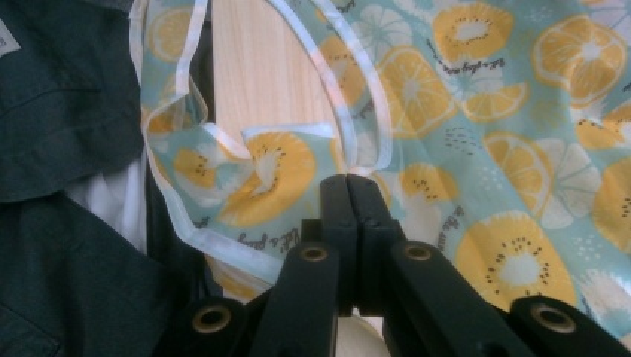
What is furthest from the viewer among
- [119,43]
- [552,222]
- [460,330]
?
[119,43]

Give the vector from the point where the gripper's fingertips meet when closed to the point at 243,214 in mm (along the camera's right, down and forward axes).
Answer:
(-34, 6, 1)

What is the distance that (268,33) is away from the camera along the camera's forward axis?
0.20 m

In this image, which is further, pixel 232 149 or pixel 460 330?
pixel 232 149

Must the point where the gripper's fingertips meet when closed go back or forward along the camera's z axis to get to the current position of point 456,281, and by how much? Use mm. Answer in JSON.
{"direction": "back", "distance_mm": 53}

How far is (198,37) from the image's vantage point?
0.598 feet

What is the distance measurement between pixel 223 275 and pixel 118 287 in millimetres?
94

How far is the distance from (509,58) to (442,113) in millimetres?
60

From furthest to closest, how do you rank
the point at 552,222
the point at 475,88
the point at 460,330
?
the point at 475,88 → the point at 552,222 → the point at 460,330

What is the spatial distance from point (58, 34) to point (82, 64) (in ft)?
0.11

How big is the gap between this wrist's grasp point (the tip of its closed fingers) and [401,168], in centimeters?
6.0

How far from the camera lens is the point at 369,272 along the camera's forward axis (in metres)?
0.08

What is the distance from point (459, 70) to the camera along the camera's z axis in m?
0.19

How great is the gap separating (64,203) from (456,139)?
219 millimetres

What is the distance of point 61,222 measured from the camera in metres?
0.18

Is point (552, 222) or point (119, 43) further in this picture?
point (119, 43)

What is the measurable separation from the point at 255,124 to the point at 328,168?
0.08 metres

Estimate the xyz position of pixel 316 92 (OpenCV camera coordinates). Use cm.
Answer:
(0.1, -5.0, 19.0)

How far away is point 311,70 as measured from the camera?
196 mm

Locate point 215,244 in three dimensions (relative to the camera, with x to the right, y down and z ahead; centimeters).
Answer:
(-3.5, 2.3, 11.2)

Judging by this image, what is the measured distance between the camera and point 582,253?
147 millimetres

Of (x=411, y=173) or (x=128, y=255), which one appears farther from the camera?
(x=128, y=255)

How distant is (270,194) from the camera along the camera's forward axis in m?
0.11

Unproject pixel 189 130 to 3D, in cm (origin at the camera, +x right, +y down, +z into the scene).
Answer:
(-6.4, -2.5, 16.5)

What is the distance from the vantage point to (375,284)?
0.08 m

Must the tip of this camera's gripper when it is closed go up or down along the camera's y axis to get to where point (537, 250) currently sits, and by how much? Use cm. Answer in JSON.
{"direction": "down", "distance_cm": 2.2}

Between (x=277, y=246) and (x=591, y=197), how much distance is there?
14.8 centimetres
